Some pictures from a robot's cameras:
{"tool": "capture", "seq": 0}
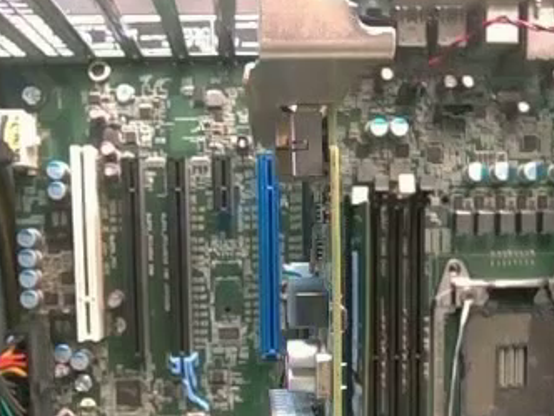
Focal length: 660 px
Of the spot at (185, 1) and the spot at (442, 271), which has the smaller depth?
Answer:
the spot at (185, 1)
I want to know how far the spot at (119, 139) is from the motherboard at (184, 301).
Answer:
approximately 7.9 centimetres
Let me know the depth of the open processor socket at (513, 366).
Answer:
approximately 31.1 centimetres
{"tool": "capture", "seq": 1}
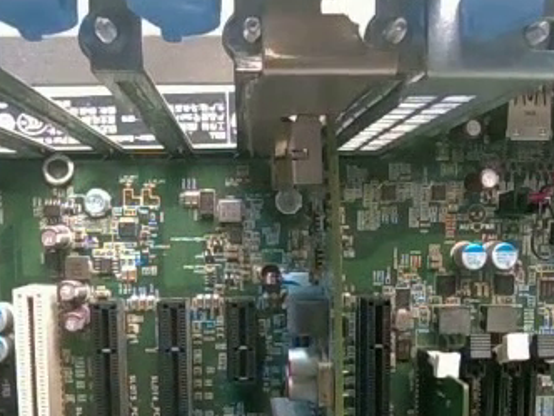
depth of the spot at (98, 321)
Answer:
approximately 19.5 centimetres
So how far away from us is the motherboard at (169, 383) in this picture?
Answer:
approximately 19.8 centimetres
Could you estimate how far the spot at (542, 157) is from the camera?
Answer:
approximately 20.9 centimetres
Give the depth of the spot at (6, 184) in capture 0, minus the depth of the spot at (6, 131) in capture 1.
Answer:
13.3 centimetres
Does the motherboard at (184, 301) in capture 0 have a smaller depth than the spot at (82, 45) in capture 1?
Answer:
no
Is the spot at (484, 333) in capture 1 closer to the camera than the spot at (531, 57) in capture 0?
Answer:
yes
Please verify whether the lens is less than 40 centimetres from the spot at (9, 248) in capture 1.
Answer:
yes
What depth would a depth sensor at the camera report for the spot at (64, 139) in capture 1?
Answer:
approximately 19.6 centimetres
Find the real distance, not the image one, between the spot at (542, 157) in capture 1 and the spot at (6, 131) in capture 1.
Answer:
approximately 15.6 centimetres
